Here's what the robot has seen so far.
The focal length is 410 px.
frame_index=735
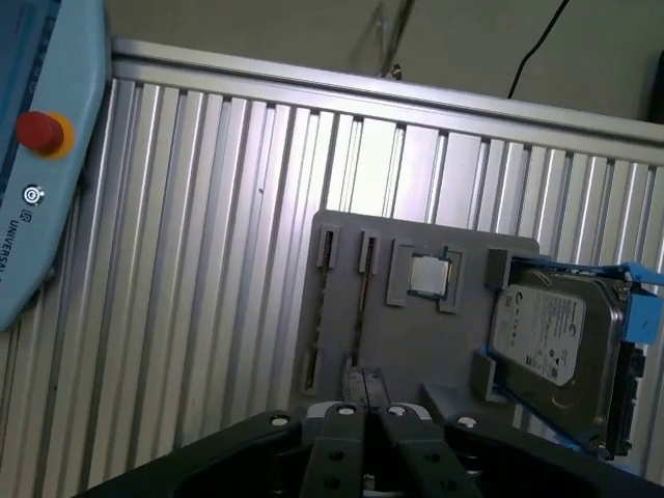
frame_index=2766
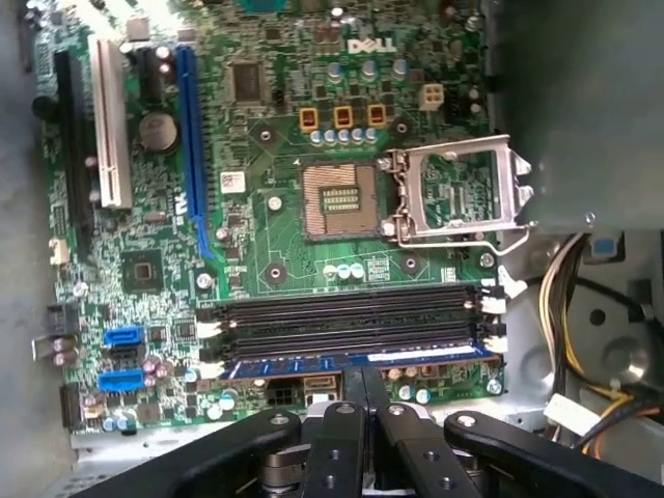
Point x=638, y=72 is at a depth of 135 mm.
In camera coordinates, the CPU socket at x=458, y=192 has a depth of 229 mm.
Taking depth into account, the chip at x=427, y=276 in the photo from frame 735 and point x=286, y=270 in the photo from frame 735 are 125 mm apart.
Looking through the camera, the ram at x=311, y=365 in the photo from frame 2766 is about 208 mm away.
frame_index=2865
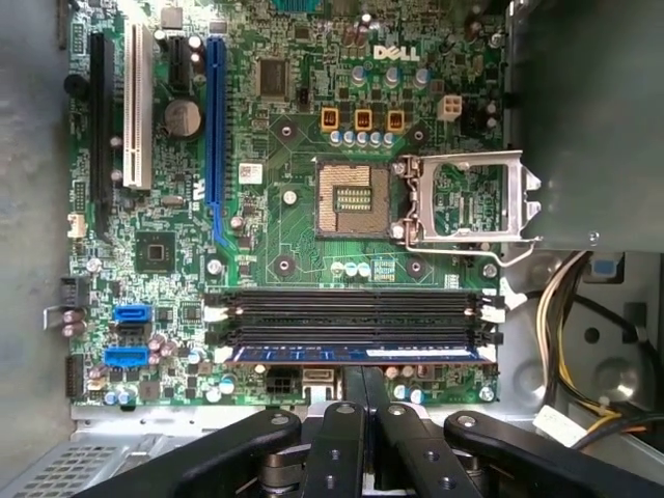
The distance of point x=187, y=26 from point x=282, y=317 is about 171 mm.
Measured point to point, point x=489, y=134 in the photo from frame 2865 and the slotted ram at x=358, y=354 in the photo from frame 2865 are 145 mm apart.
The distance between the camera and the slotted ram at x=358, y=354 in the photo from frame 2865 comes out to 217 mm.
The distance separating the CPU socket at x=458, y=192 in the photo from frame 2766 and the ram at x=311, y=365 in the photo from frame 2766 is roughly 124 mm.
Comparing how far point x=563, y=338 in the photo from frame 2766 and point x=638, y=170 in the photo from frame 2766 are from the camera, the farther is point x=563, y=338 in the photo from frame 2766.
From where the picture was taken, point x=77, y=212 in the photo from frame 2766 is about 212 mm away.
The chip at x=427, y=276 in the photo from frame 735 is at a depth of 357 mm.
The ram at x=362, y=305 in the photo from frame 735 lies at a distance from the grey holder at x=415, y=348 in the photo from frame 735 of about 62 mm.
